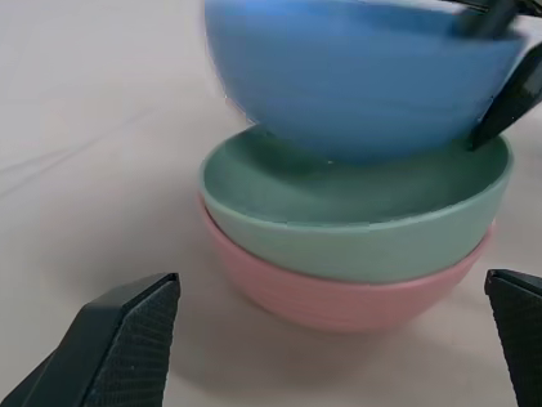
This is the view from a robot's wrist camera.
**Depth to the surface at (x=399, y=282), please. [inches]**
The camera is 6.9 inches from the surface at (x=399, y=282).

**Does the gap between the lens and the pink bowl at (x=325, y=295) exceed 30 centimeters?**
no

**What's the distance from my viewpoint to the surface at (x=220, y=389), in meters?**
About 0.197 meters.

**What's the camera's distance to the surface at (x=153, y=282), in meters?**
The depth is 0.091 meters.

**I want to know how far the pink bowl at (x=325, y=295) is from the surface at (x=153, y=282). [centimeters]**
That's roughly 9.9 centimeters.

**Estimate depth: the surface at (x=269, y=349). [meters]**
That's 0.213 meters.

